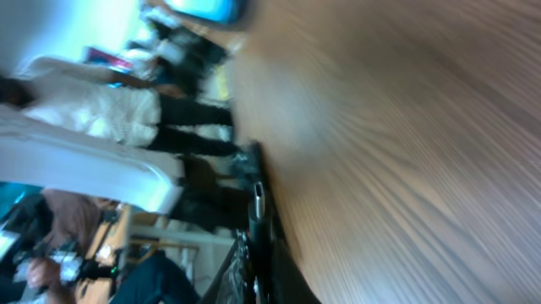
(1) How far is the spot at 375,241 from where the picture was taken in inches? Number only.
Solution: 10.9
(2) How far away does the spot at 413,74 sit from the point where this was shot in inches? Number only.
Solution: 11.6
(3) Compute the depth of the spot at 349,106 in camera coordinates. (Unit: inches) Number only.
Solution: 14.0
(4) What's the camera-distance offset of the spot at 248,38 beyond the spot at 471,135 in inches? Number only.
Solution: 17.9
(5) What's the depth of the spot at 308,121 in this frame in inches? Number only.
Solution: 16.3
